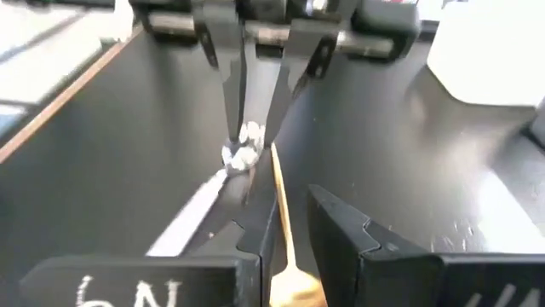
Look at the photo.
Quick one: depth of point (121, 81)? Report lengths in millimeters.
Somewhere near 368 millimeters.
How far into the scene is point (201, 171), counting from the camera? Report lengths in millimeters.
The camera is 263 millimeters from point (201, 171).
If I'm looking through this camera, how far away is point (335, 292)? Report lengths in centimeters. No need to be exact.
I'd say 8 centimeters.
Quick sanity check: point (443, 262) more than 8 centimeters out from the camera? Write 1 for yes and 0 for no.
0
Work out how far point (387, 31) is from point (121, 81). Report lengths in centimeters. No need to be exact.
Best guess: 34 centimeters.
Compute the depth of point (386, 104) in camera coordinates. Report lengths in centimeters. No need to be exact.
Looks like 37 centimeters.
